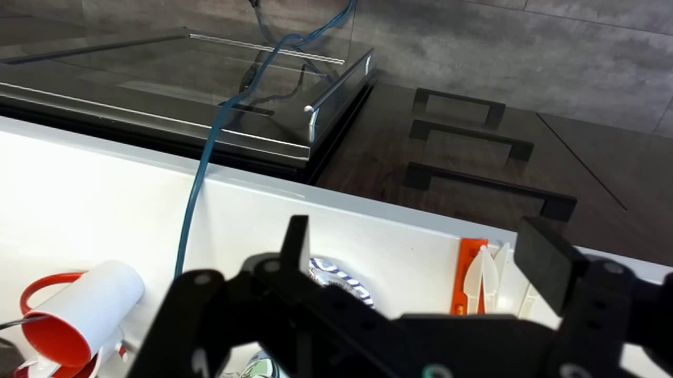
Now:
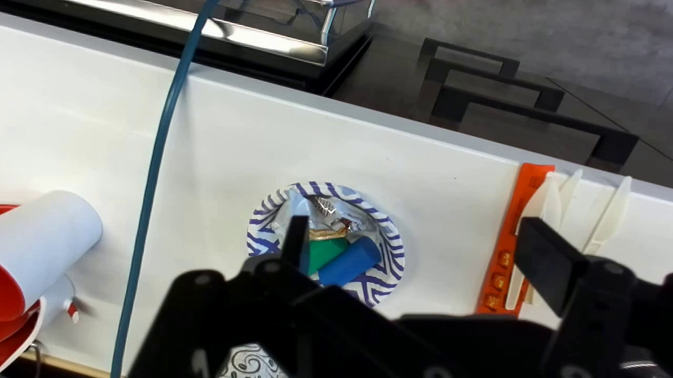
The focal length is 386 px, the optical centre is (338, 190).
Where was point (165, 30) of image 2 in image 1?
[187, 138]
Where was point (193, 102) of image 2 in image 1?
[209, 197]
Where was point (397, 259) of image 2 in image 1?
hidden
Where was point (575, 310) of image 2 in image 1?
on the gripper
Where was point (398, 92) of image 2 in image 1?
[379, 161]
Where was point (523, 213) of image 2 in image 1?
[466, 276]
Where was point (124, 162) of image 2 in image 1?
[159, 239]
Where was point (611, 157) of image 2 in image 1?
[555, 216]
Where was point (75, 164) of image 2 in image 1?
[123, 240]
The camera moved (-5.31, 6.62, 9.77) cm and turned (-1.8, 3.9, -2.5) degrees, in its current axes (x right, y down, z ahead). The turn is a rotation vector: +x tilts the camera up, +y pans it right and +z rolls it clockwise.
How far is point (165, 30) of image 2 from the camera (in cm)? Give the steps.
Match in image 1: (187, 138)
Lens distortion: small
Without the rotation = (187, 138) rotated by (1.8, -3.9, 2.5) degrees = (158, 116)
Parallax in y = 116 - 30 = 86 px
Pixels from centre = 116 - 190 = -74 px
Depth = (focal length × move down - pixels from centre × move ahead) / parallax = (386 × 6.62 - (-74) × 9.77) / 86 = (2555.32 - (-722.98)) / 86 = 3278.3 / 86 = 38.1 cm
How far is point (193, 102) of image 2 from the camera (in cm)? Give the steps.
Match in image 1: (209, 197)
Lens distortion: small
Without the rotation = (209, 197) rotated by (1.8, -3.9, 2.5) degrees = (179, 179)
Parallax in y = 179 - 102 = 77 px
Pixels from centre = 179 - 190 = -11 px
Depth = (focal length × move down - pixels from centre × move ahead) / parallax = (386 × 6.62 - (-11) × 9.77) / 77 = (2555.32 - (-107.47)) / 77 = 2662.79 / 77 = 34.6 cm
